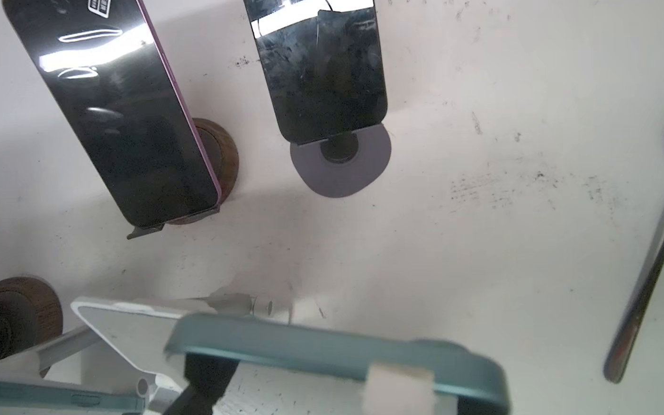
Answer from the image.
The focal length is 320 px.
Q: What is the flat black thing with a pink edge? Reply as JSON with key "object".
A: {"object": "phone"}
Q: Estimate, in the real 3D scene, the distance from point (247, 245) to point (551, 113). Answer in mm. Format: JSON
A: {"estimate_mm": 269}
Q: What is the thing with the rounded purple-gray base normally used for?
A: It is normally used to hold a phone up so its screen is easy to see.
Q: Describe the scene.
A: Two dark-screened phones rest on stands on a scuffed white surface, one stand with a brown round base and the other with a purple-gray one. Teal and white parts fill the bottom of the view, with another round brown object at the left edge. A thin, dark, slender object lies at the right edge.
